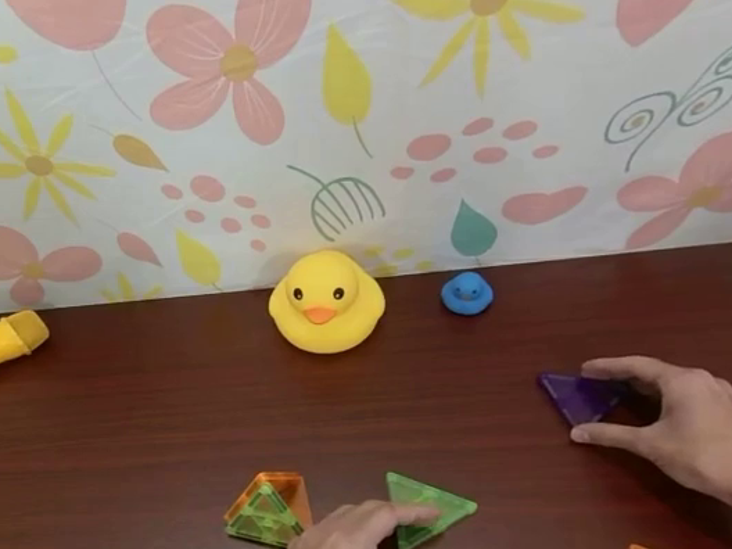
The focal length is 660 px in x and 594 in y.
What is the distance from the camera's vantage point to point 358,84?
538mm

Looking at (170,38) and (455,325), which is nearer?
(170,38)

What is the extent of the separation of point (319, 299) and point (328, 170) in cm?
12.7

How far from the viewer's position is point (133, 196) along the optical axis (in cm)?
57.6

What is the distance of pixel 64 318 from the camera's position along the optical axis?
697 mm

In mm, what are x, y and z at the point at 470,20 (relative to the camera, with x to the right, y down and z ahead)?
(67, -189, 500)

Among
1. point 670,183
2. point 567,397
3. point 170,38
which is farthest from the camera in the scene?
point 670,183

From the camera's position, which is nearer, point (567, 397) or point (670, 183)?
point (567, 397)

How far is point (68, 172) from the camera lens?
544 mm

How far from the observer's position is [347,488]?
1.681ft

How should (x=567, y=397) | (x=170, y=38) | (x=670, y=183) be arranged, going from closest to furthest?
(x=170, y=38) → (x=567, y=397) → (x=670, y=183)

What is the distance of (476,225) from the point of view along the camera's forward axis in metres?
0.67

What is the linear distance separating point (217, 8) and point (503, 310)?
389mm

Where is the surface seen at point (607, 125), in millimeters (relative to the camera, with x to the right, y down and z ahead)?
(180, -124, 575)

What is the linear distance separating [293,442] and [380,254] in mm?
241

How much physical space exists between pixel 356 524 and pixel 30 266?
44.5cm

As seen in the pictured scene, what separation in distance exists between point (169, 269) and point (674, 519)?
1.603ft

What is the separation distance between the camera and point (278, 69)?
0.52 m

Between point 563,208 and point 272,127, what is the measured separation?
0.28 m

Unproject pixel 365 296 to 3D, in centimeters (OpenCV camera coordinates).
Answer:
(-0.2, 2.3, 61.3)

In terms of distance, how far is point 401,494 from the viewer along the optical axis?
50.9 cm

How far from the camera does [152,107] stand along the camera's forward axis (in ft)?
1.68
